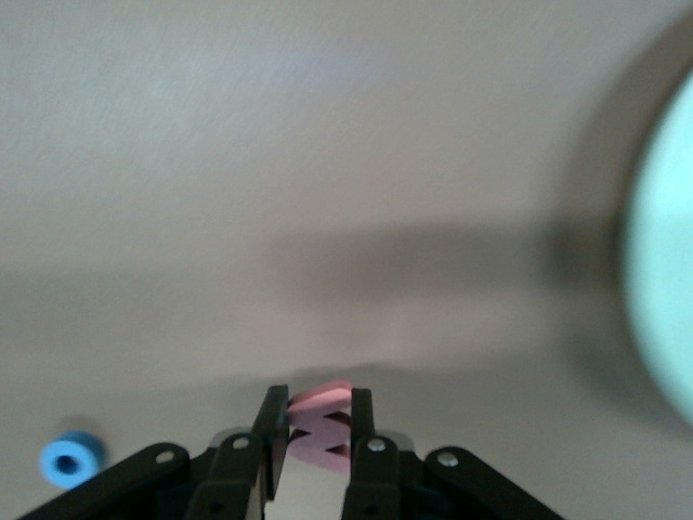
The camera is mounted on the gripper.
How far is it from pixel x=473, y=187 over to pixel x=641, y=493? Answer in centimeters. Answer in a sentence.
The distance is about 16.6 centimetres.
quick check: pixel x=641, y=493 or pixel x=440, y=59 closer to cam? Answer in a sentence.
Pixel x=440, y=59 sits closer.
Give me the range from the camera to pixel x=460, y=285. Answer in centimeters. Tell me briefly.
17.7 centimetres, roughly.
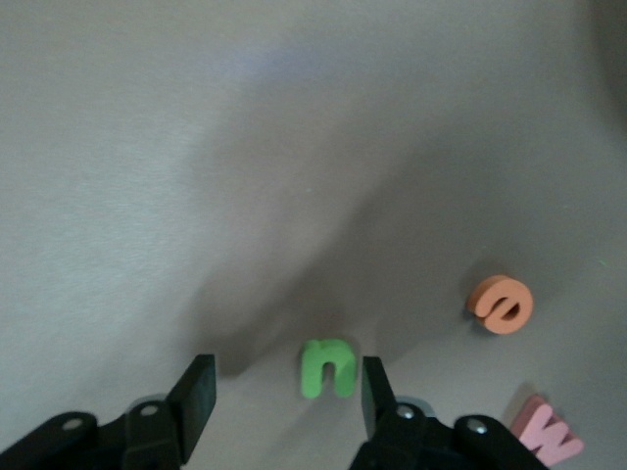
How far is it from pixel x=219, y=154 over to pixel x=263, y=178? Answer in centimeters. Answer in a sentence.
The distance is about 1.9 centimetres.
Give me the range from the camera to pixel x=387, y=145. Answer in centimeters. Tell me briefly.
15.6 centimetres, roughly.
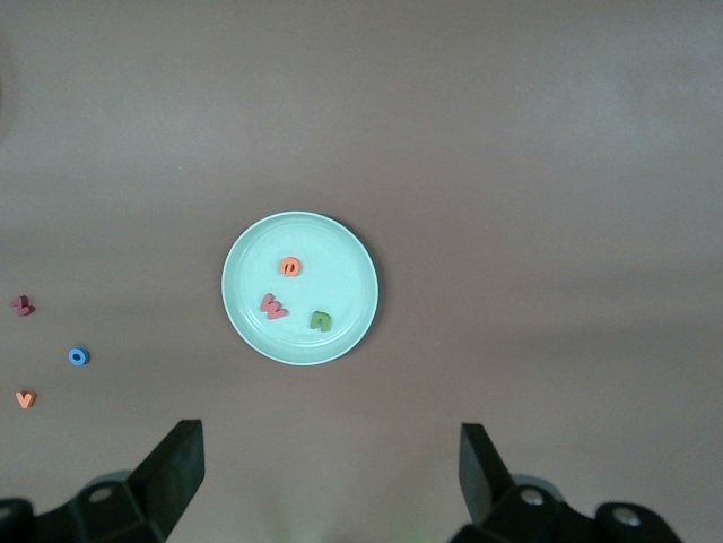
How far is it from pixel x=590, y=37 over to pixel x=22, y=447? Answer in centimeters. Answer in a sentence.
The distance is about 95.1 centimetres.
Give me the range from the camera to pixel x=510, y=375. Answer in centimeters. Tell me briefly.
57.1 centimetres, roughly.
